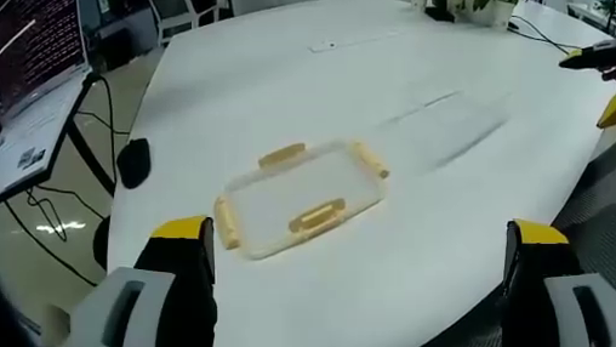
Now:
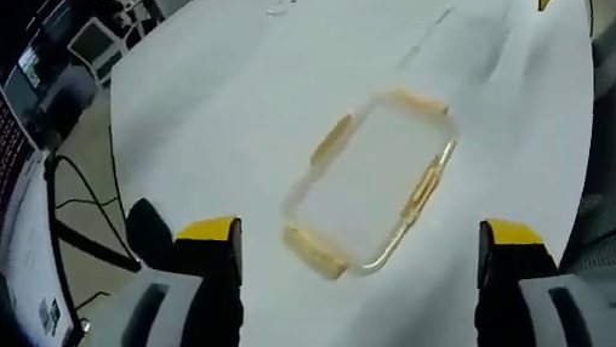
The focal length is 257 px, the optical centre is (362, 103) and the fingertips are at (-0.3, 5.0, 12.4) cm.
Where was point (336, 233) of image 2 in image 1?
[247, 220]
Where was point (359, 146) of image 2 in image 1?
[302, 171]
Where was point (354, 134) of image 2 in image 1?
[306, 162]
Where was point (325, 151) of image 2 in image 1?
[273, 162]
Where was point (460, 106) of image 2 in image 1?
[400, 178]
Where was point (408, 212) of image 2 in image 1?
[296, 229]
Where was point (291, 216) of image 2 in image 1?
[228, 195]
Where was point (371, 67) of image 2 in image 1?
[353, 119]
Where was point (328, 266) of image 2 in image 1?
[227, 237]
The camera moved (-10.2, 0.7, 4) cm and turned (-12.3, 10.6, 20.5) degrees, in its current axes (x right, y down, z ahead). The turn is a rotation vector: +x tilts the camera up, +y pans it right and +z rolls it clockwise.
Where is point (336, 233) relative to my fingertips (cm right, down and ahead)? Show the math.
Match in image 1: (247, 220)
Lens distortion: too large to triangulate
Depth by eye: about 20.4 cm
Right of the camera: about -2.3 cm
Down from the camera: about 11.3 cm
From the fingertips = (right, down, depth) - fingertips = (-2.3, 11.3, 20.4) - (-0.3, 5.0, 12.4) = (-2.0, 6.3, 8.0) cm
Would the fingertips close on that exact spot? no
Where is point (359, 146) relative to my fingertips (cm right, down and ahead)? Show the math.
Match in image 1: (302, 171)
Lens distortion: small
Corrected for the turn = (302, 171) rotated by (12.3, -10.6, -20.5) degrees = (273, 143)
Parallax in x = 273 - 359 = -86 px
Pixels from centre = 273 - 362 = -89 px
Depth = (focal length * move right - pixels from centre * move ahead) / parallax = (257 * (-10.2) - (-89) * 4) / (-86) = (-2621.4 - (-356)) / (-86) = -2265.4 / (-86) = 26.3 cm
Right of the camera = (x - centre x) * depth / focal length = (359 - 362) * 26.3 / 257 = -0.3 cm
Down from the camera = (y - centre y) * depth / focal length = (146 - 103) * 26.3 / 257 = 4.4 cm
From the fingertips = (right, down, depth) - fingertips = (-0.3, 4.4, 26.3) - (-0.3, 5.0, 12.4) = (0.0, -0.6, 13.9) cm
Would the fingertips close on that exact spot? no
